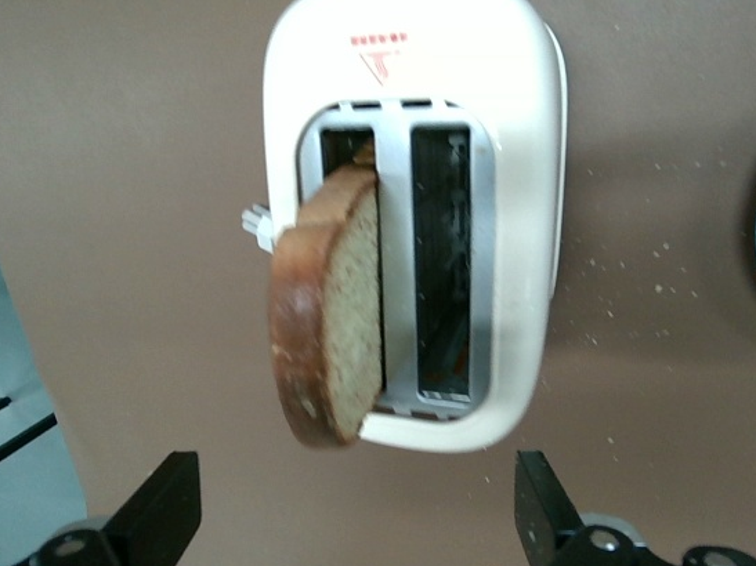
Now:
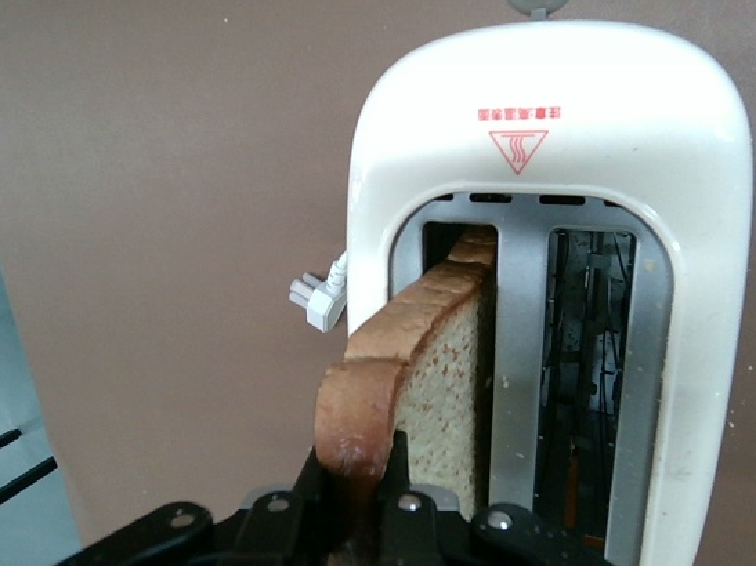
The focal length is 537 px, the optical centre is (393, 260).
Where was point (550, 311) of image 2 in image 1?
[418, 193]
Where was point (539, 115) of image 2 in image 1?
[393, 39]
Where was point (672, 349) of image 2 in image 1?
[498, 211]
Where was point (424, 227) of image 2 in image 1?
[322, 134]
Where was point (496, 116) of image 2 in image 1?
[363, 41]
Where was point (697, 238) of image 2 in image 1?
[509, 126]
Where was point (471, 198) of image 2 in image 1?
[353, 106]
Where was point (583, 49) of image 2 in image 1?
out of view
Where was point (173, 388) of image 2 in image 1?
[149, 317]
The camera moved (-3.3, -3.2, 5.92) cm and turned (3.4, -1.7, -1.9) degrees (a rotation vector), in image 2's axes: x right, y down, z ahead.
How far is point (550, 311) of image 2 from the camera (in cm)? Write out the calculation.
In image 1: (418, 193)
Lens distortion: small
Without the rotation = (418, 193) rotated by (-3.4, 1.7, 1.9) degrees = (435, 226)
Parallax in x = 435 - 550 = -115 px
Pixels from centre = 435 - 393 = 42 px
Depth = (focal length * move right - pixels from centre * move ahead) / parallax = (537 * (-3.3) - 42 * 5.92) / (-115) = (-1772.1 - 248.64) / (-115) = -2020.74 / (-115) = 17.6 cm
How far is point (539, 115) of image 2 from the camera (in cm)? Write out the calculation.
In image 1: (393, 39)
Lens distortion: small
Without the rotation = (393, 39) rotated by (-3.4, 1.7, 1.9) degrees = (415, 76)
Parallax in x = 415 - 539 = -124 px
Pixels from centre = 415 - 393 = 22 px
Depth = (focal length * move right - pixels from centre * move ahead) / parallax = (537 * (-3.3) - 22 * 5.92) / (-124) = (-1772.1 - 130.24) / (-124) = -1902.34 / (-124) = 15.3 cm
